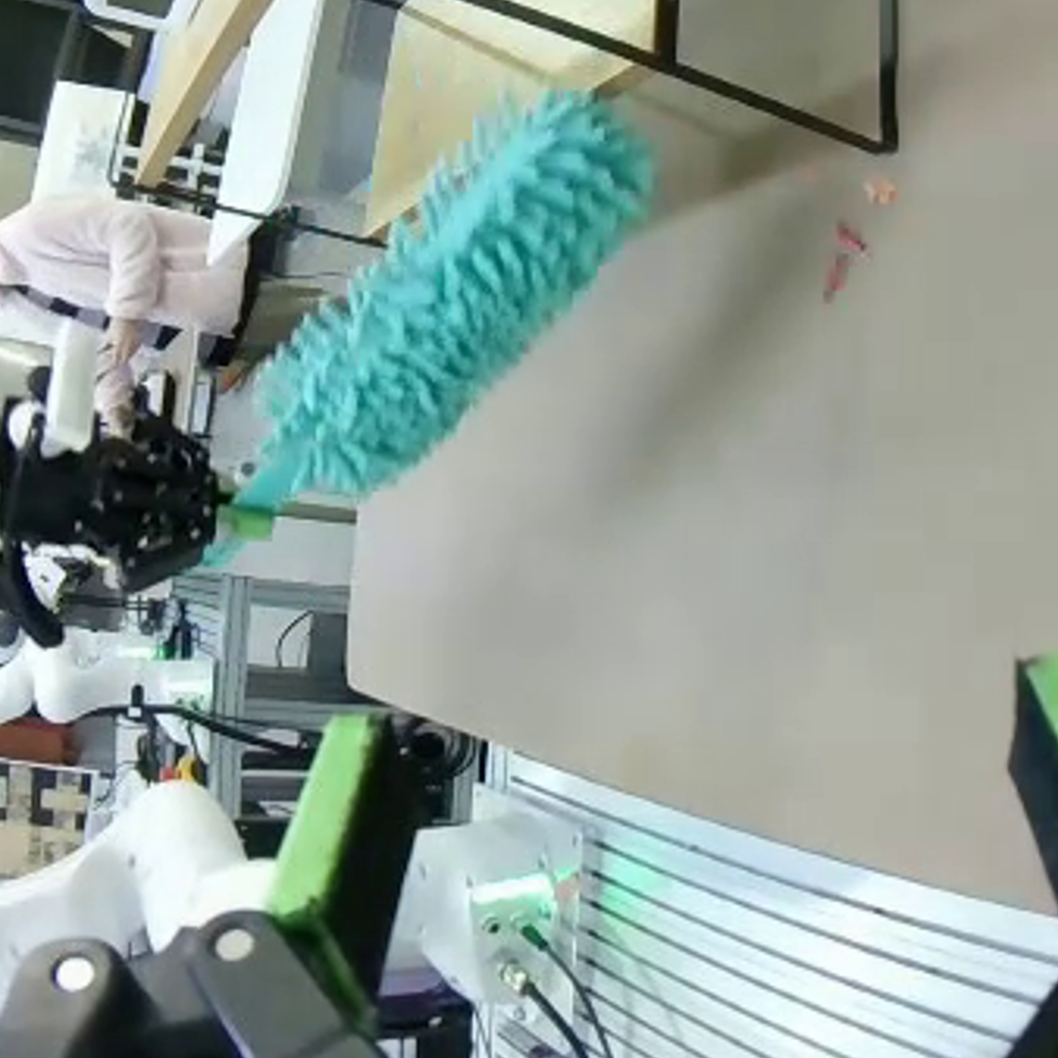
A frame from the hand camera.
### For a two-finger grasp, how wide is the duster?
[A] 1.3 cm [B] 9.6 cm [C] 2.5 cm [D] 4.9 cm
B

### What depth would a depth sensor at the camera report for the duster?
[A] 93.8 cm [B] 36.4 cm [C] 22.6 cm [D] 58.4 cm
D

